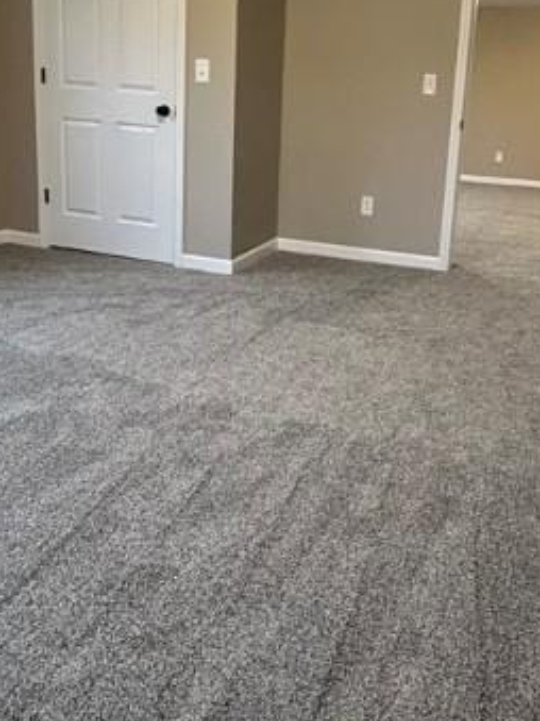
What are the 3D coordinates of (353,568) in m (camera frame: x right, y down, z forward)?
(0.21, 0.48, 1.71)

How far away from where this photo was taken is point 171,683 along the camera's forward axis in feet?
4.72

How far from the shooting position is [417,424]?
7.70ft

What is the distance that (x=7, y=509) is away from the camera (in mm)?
1912

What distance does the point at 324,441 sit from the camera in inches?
88.3

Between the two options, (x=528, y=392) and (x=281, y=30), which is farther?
(x=281, y=30)

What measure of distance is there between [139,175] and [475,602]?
125 inches

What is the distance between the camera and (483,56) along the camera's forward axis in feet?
23.3

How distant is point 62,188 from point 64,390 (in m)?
2.17

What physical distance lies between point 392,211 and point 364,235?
253 mm

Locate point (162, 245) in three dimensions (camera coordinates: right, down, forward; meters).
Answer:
(-0.66, -0.76, 4.09)

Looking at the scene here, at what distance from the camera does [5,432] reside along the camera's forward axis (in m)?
2.26

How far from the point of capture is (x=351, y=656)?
149 cm

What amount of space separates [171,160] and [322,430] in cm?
224

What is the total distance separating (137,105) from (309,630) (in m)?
3.22

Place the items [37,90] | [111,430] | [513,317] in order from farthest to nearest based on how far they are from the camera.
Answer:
[37,90], [513,317], [111,430]

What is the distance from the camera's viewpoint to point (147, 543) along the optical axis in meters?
1.80

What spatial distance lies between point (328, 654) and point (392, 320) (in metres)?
2.03

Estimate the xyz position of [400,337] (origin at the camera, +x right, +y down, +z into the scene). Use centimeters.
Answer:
(63, -14, 308)

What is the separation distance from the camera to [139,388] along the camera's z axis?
8.45ft

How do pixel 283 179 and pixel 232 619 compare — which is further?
pixel 283 179

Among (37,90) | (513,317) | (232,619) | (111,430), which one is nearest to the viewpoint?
(232,619)
